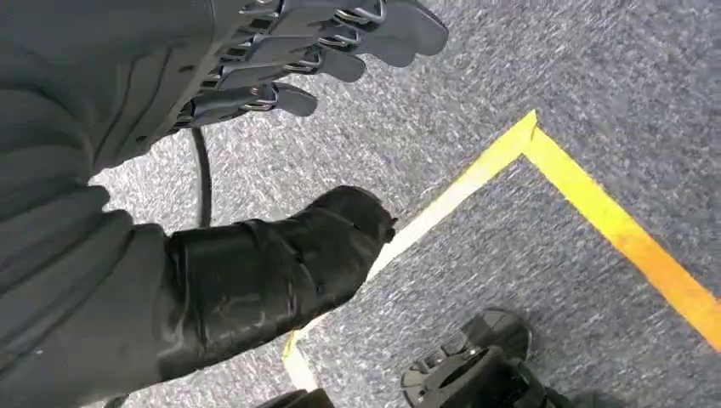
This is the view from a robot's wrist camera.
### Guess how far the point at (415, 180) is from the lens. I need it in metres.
0.375 m

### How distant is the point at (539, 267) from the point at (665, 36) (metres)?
0.228 m

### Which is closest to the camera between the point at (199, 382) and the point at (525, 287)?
the point at (525, 287)

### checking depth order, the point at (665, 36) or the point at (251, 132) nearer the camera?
the point at (665, 36)

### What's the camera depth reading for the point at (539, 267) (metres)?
0.342 m

